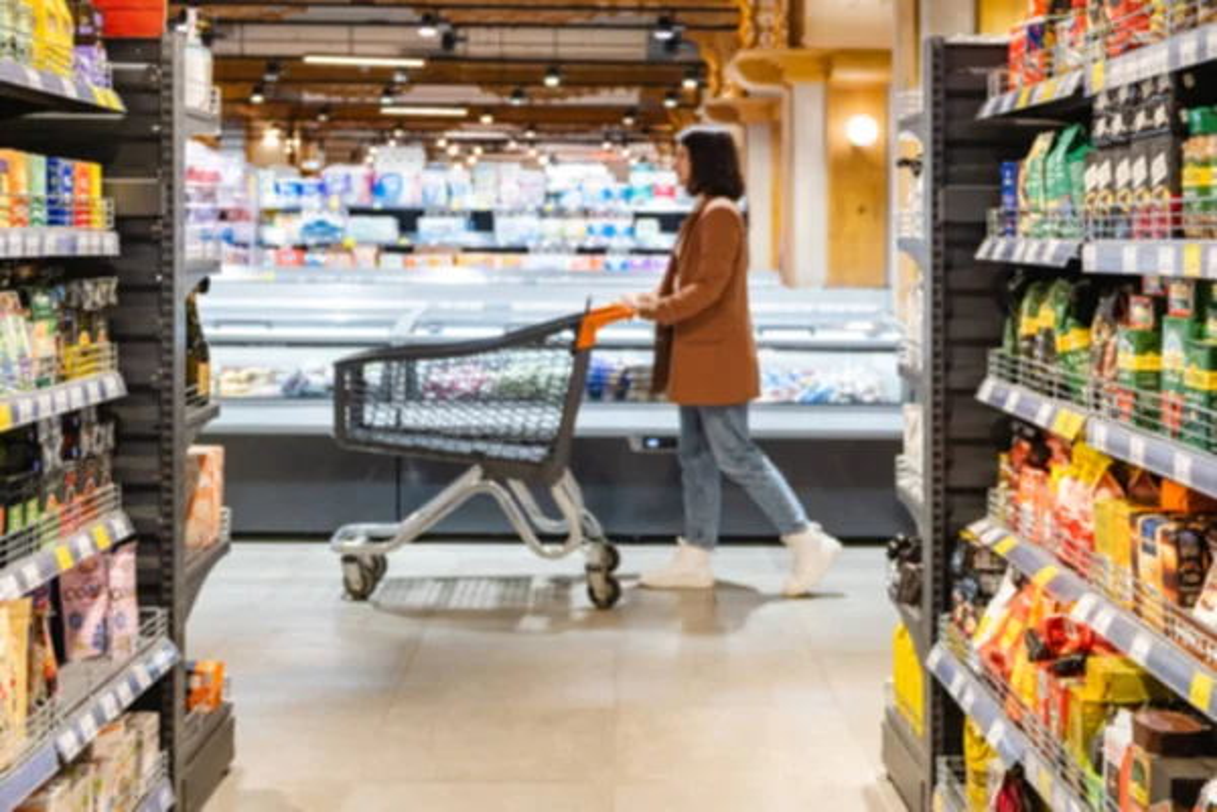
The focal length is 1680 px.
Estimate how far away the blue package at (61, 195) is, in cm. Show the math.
Edges: (60, 158), (59, 225)
Actual size ≈ 13.1 cm
Apparent size = √((60 − 59)² + (225 − 158)²) = 67 px
Depth = focal length × actual size / apparent size = 1680 × 13.1 / 67 = 328.5 cm
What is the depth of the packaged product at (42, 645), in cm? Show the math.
Edges: (45, 587), (44, 702)
Actual size ≈ 21.0 cm
Apparent size = √((45 − 44)² + (702 − 587)²) = 115 px
Depth = focal length × actual size / apparent size = 1680 × 21.0 / 115 = 306.8 cm
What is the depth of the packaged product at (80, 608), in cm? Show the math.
Edges: (82, 561), (87, 658)
Actual size ≈ 19.8 cm
Apparent size = √((87 − 82)² + (658 − 561)²) = 97 px
Depth = focal length × actual size / apparent size = 1680 × 19.8 / 97 = 342.9 cm
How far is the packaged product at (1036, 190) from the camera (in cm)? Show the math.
Edges: (1042, 131), (1026, 236)
Actual size ≈ 20.9 cm
Apparent size = √((1042 − 1026)² + (236 − 131)²) = 106 px
Depth = focal length × actual size / apparent size = 1680 × 20.9 / 106 = 331.2 cm
